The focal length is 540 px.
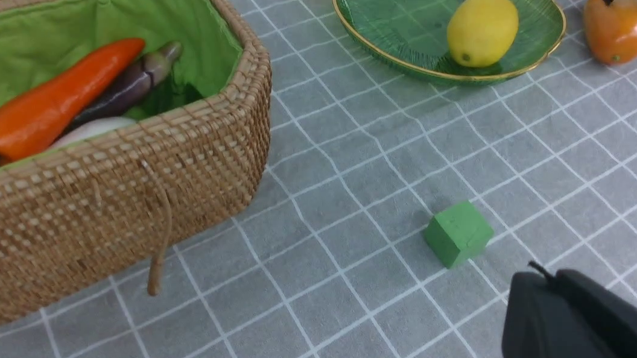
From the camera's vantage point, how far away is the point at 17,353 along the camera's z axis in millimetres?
361

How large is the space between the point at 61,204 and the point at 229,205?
0.421 feet

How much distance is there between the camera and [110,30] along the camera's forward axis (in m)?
0.432

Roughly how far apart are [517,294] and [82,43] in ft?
1.365

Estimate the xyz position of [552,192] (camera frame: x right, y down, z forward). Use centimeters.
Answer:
(20.9, 1.2, 48.1)

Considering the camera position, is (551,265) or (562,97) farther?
(562,97)

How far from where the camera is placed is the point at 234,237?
1.395ft

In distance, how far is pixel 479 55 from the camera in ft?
1.731

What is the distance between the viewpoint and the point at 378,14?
607 mm

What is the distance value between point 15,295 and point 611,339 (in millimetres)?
363

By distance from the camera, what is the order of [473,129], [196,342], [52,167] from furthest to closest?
1. [473,129]
2. [196,342]
3. [52,167]

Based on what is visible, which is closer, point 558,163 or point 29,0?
point 29,0

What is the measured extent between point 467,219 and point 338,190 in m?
0.109

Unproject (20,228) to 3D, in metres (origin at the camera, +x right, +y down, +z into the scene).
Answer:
(-0.170, 0.028, 0.318)

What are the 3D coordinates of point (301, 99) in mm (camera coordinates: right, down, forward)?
(-16, -76, 523)

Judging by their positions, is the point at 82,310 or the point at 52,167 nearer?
the point at 52,167

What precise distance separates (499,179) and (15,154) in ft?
1.251

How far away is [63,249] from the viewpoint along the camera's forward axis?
35.0cm

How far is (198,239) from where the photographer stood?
42.1 cm

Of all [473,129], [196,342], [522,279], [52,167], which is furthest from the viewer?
[473,129]

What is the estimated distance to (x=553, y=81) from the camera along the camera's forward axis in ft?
1.883

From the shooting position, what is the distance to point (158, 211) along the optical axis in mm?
374

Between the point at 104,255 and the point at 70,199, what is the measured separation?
0.220 ft
